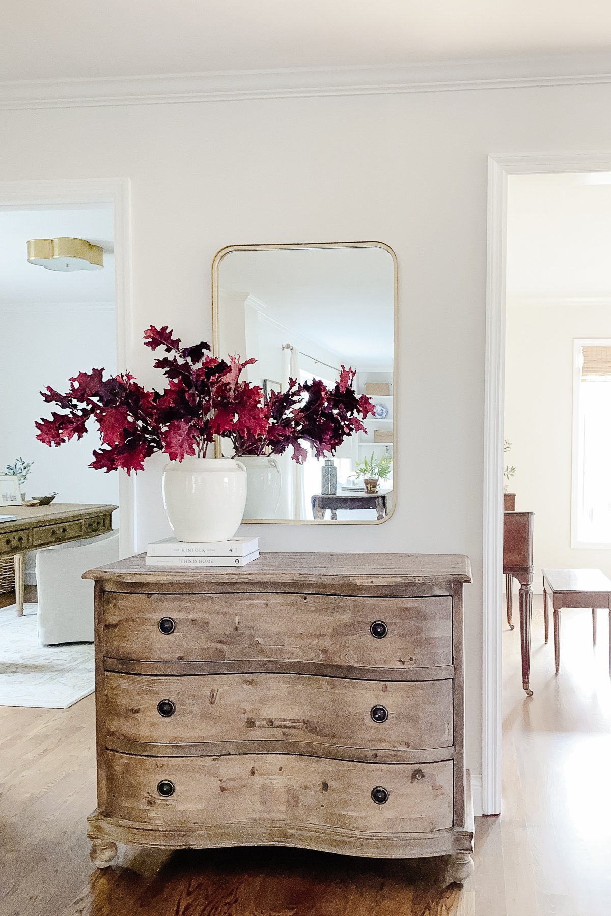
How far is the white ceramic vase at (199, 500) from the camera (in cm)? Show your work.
Opposite edges: (204, 458), (204, 542)
Real span: about 25.2 cm
Apparent span = 542 - 458 = 84 px
Focal length: about 790 px
Distance from the camera = focal length * real span / apparent span = 790 * 25.2 / 84 = 237.0 cm
